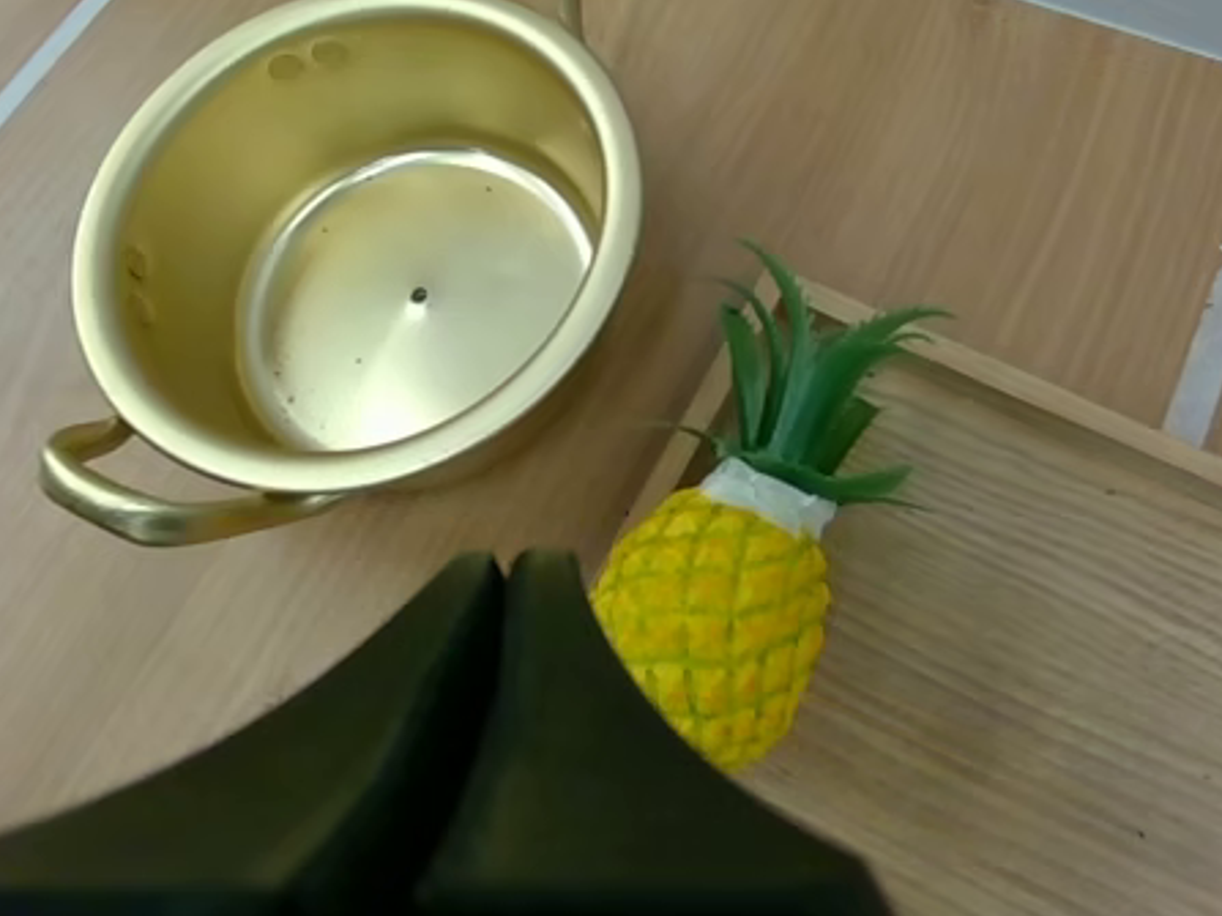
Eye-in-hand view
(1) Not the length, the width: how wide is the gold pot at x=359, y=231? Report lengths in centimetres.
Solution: Close to 17.6 centimetres.
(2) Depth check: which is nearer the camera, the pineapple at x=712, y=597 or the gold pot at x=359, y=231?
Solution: The pineapple.
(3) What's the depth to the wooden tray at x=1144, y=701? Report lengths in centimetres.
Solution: Maybe 27.7 centimetres.
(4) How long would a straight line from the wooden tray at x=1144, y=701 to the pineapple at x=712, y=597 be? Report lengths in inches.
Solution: Around 5.0 inches.
